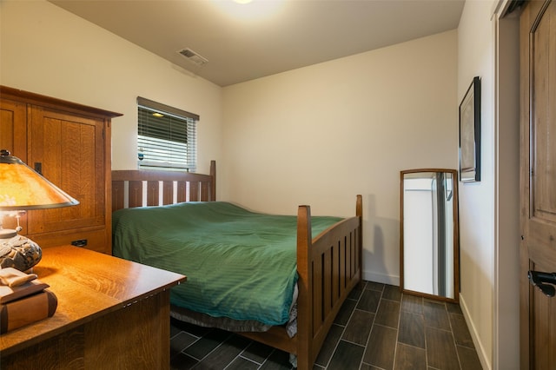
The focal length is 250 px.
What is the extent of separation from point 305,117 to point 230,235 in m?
1.91

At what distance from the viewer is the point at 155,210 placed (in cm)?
246

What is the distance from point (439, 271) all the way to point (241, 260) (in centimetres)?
203

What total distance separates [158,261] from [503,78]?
2.40 m

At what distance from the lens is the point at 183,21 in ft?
7.70

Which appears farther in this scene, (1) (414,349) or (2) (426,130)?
(2) (426,130)

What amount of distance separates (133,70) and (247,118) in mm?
1521

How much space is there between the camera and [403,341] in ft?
5.73

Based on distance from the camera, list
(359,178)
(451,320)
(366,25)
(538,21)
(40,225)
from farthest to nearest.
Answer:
(359,178)
(366,25)
(451,320)
(40,225)
(538,21)

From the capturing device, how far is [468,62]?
1.97 m

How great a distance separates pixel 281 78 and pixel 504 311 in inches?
127

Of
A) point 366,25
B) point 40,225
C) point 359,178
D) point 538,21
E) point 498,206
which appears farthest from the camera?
point 359,178

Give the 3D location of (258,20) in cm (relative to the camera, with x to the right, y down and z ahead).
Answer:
(-18, -155, 233)

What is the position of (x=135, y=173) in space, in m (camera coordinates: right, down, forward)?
(-1.54, -0.13, 2.67)

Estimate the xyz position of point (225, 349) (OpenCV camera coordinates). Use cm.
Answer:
(-36, 112, 168)

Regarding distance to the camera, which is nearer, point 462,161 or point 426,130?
point 462,161

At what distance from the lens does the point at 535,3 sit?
1032 millimetres

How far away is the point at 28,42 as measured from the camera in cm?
198

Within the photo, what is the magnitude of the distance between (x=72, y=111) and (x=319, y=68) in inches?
103

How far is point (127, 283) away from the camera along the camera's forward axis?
1.02 meters

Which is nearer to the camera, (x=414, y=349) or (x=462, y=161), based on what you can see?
(x=414, y=349)

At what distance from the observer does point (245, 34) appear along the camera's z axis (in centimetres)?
255

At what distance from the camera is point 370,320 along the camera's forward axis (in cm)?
202
